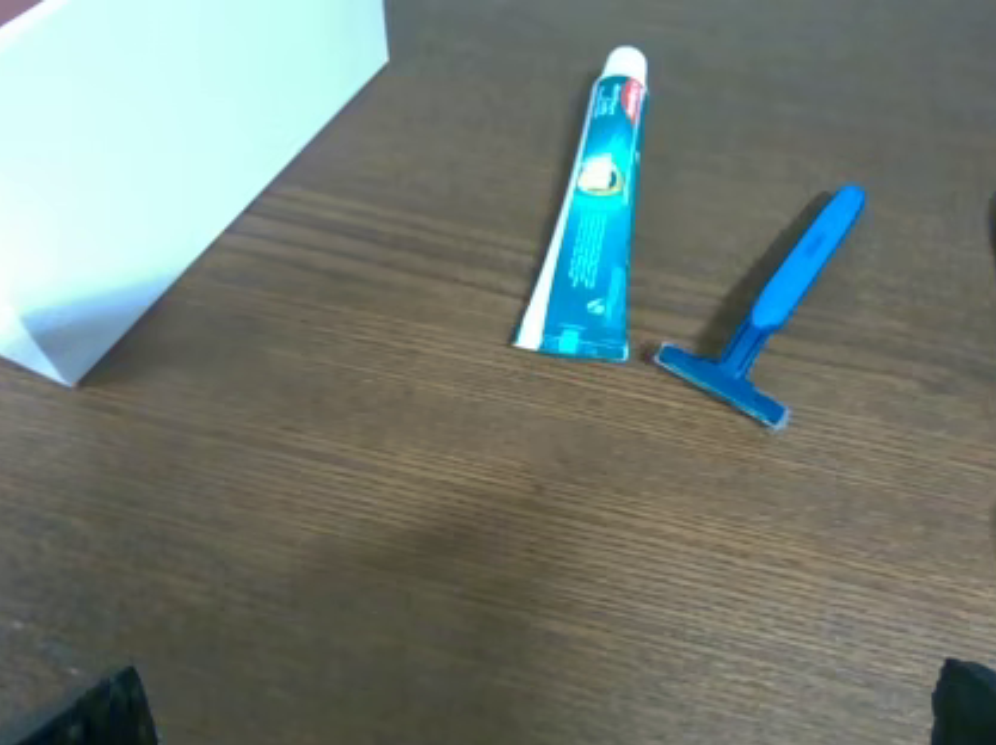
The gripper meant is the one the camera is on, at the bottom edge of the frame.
Depth reading at the toothpaste tube, in centimeters?
24.2 centimeters
Where does the toothpaste tube sit, left or right, with respect to the gripper?
Right
